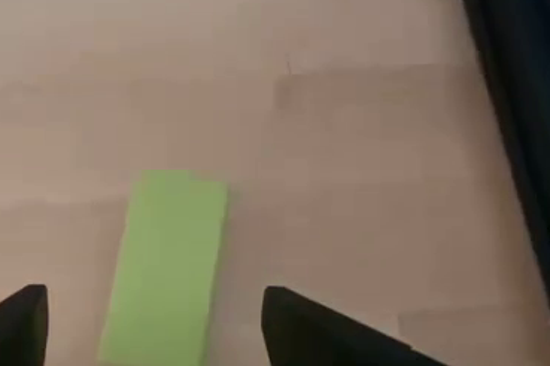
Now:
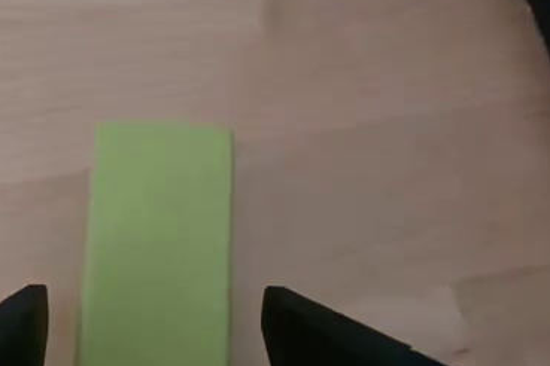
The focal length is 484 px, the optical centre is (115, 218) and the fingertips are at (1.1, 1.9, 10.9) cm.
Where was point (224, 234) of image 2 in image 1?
[210, 255]
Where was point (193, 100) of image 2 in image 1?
[212, 158]
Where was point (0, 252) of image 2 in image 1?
[61, 251]
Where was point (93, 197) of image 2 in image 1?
[128, 219]
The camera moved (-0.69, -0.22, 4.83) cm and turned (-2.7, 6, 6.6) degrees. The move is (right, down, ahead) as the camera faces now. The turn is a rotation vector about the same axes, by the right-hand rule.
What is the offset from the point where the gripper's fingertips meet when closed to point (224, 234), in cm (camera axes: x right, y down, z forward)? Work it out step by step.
Match in image 1: (210, 255)
Lens distortion: small
With the camera's turn undone = (210, 255) rotated by (2.7, -6, -6.6) degrees = (160, 224)
Disparity in x = 160 - 224 = -64 px
Pixels from centre = 160 - 115 = 45 px
Depth = (focal length · move right - pixels from centre · move ahead) / disparity = (484 · (-0.69) - 45 · 4.83) / (-64) = (-333.96 - 217.35) / (-64) = -551.31 / (-64) = 8.6 cm
Right of the camera = (x - centre x) · depth / focal length = (224 - 115) · 8.6 / 484 = 1.9 cm
Down from the camera = (y - centre y) · depth / focal length = (234 - 218) · 8.6 / 484 = 0.3 cm
From the fingertips = (right, down, depth) - fingertips = (1.9, 0.3, 8.6) - (1.1, 1.9, 10.9) = (0.8, -1.6, -2.3) cm
Between the fingers? no
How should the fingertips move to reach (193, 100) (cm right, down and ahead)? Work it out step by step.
Match in image 1: (212, 158)
Lens distortion: small
With the camera's turn undone = (212, 158) rotated by (2.7, -6, -6.6) degrees = (152, 128)
Disparity in x = 152 - 193 = -41 px
Pixels from centre = 152 - 115 = 37 px
Depth = (focal length · move right - pixels from centre · move ahead) / disparity = (484 · (-0.69) - 37 · 4.83) / (-41) = (-333.96 - 178.71) / (-41) = -512.67 / (-41) = 12.5 cm
Right of the camera = (x - centre x) · depth / focal length = (193 - 115) · 12.5 / 484 = 2.0 cm
Down from the camera = (y - centre y) · depth / focal length = (100 - 218) · 12.5 / 484 = -3.0 cm
From the fingertips = (right, down, depth) - fingertips = (2.0, -3.0, 12.5) - (1.1, 1.9, 10.9) = (0.9, -4.9, 1.6) cm
Between the fingers? no
